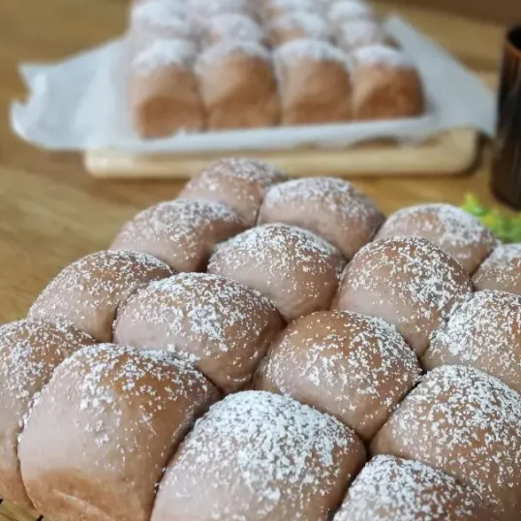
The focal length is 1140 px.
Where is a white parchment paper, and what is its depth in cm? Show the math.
Position in the image: (104, 107)
Opposite edges: (11, 110), (495, 103)
Apparent span = sqrt((495 - 11)^2 + (110 - 103)^2) = 484 px
True span: about 28.0 cm
Depth = focal length * true span / apparent span = 1140 * 28.0 / 484 = 66.0 cm
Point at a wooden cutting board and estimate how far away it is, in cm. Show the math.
Position in the image: (307, 160)
Opposite edges: (86, 166), (478, 151)
Apparent span = sqrt((478 - 86)^2 + (166 - 151)^2) = 392 px
True span: about 22.0 cm
Depth = focal length * true span / apparent span = 1140 * 22.0 / 392 = 64.0 cm
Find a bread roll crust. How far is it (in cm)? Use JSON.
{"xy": [252, 500], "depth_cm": 38.2}
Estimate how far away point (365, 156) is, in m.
0.639
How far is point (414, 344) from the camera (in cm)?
43.9
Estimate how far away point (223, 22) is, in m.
0.670
